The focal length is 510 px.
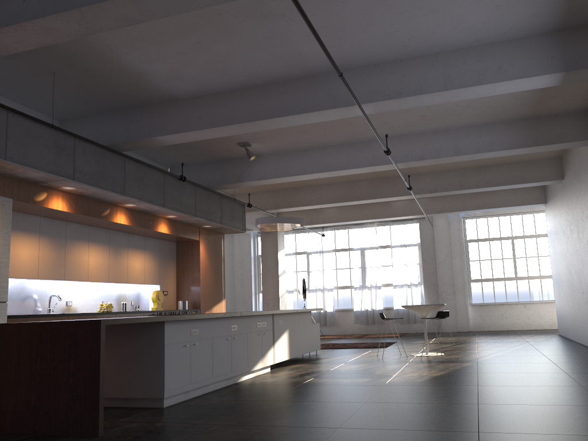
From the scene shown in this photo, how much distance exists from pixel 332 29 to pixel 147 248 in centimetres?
587

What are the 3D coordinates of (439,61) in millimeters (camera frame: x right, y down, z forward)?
(1492, -2048, 6130)

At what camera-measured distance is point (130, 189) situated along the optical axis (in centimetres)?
762

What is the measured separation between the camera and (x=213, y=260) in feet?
35.7

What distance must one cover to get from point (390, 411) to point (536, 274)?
519 inches

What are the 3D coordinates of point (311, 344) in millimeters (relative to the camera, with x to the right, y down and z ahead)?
(-80, 2248, 10097)

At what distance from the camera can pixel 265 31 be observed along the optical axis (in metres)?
5.52

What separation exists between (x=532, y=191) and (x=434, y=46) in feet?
29.6

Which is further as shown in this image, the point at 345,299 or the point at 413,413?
the point at 345,299

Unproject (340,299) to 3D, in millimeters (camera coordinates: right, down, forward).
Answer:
(868, 2390, 17914)

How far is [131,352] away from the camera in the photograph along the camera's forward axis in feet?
18.0

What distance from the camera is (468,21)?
216 inches

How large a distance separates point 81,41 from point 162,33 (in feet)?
3.05

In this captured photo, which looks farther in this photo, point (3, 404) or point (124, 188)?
point (124, 188)

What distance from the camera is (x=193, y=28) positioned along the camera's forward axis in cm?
541

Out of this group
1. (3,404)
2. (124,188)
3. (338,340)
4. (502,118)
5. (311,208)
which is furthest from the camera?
(338,340)

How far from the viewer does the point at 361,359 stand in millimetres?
9298

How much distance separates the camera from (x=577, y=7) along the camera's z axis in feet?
17.4

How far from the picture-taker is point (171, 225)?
374 inches

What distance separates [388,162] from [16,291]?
622 cm

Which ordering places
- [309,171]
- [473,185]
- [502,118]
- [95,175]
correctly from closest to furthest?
[95,175] → [502,118] → [309,171] → [473,185]

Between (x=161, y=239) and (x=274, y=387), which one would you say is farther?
(x=161, y=239)

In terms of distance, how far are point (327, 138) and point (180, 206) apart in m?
2.87
